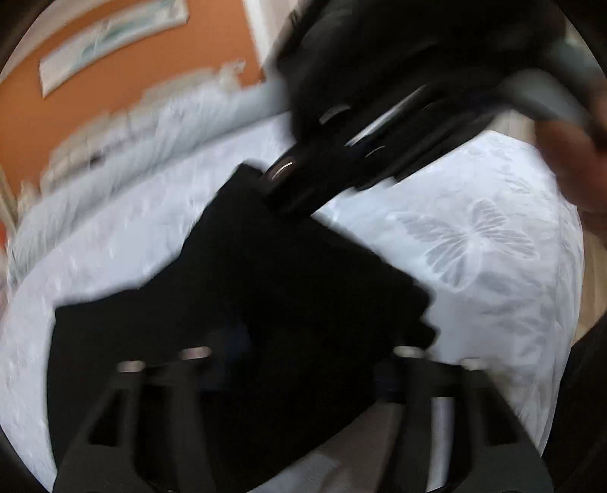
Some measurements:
<question>Please tell me the depth of the surface at column 130, row 117 as seen from the camera.</question>
<answer>118.7 cm</answer>
<question>Estimate depth: the surface at column 247, row 72.</question>
<answer>175.1 cm</answer>
<question>Quick one: depth of the surface at column 469, row 183?</question>
<answer>24.8 cm</answer>
<question>The surface at column 438, row 288 is how far from the camera?</question>
<answer>15.0 cm</answer>
<question>What's the depth to the surface at column 453, row 323?</question>
<answer>12.7 cm</answer>
